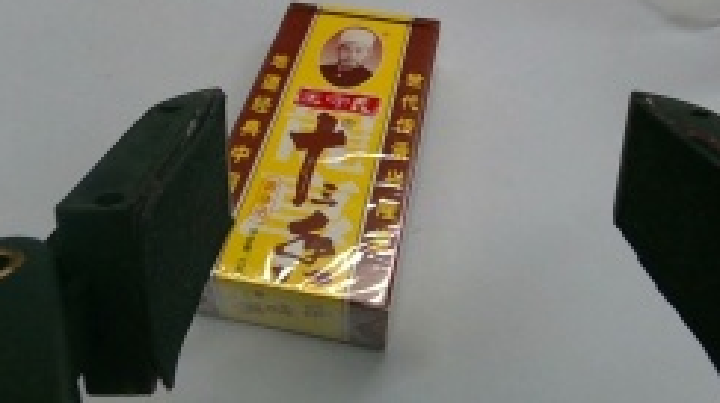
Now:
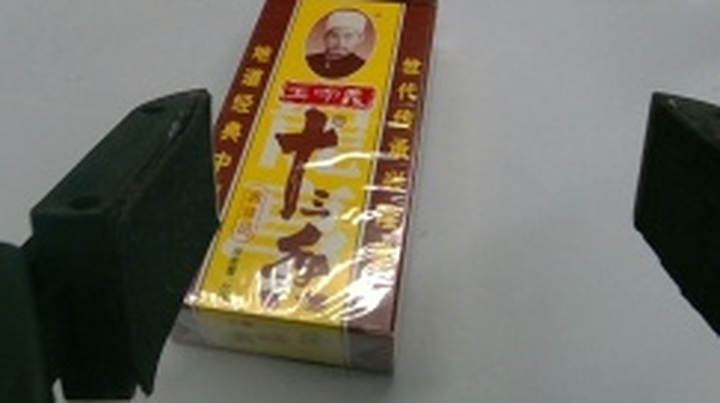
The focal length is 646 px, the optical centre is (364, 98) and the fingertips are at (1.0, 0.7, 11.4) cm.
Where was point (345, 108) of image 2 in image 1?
[353, 113]
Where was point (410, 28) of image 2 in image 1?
[414, 46]
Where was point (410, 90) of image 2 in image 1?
[412, 101]
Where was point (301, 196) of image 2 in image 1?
[311, 187]
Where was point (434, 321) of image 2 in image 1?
[424, 306]
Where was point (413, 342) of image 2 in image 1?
[404, 322]
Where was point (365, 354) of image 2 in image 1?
[362, 326]
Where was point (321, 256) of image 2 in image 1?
[327, 239]
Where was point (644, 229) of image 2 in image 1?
[623, 226]
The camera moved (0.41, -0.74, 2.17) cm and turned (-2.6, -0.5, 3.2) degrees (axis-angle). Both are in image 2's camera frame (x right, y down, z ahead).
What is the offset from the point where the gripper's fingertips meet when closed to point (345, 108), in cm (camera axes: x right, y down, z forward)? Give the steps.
In image 1: (353, 113)
Lens distortion: small
Without the rotation = (353, 113) rotated by (2.6, 0.5, -3.2) degrees = (359, 84)
Parallax in y = 84 - 108 = -24 px
Pixels from centre = 84 - 98 = -14 px
Depth = (focal length × move down - pixels from centre × move ahead) / parallax = (646 × (-0.74) - (-14) × 2.17) / (-24) = (-478.04 - (-30.38)) / (-24) = -447.66 / (-24) = 18.7 cm
Right of the camera = (x - centre x) × depth / focal length = (345 - 364) × 18.7 / 646 = -0.6 cm
Down from the camera = (y - centre y) × depth / focal length = (108 - 98) × 18.7 / 646 = 0.3 cm
Offset = (right, down, depth) - fingertips = (-0.6, 0.3, 18.7) - (1.0, 0.7, 11.4) = (-1.6, -0.4, 7.3) cm
Between the fingers? no
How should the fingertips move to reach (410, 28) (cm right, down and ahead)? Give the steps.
In image 1: (414, 46)
Lens distortion: small, but the shift is too small to rely on once the turn is undone
Depth ≈ 21.5 cm
Right of the camera = (x - centre x) × depth / focal length = (410 - 364) × 21.5 / 646 = 1.5 cm
Down from the camera = (y - centre y) × depth / focal length = (28 - 98) × 21.5 / 646 = -2.3 cm
Offset = (right, down, depth) - fingertips = (1.5, -2.3, 21.5) - (1.0, 0.7, 11.4) = (0.5, -3.0, 10.1) cm
Between the fingers? no
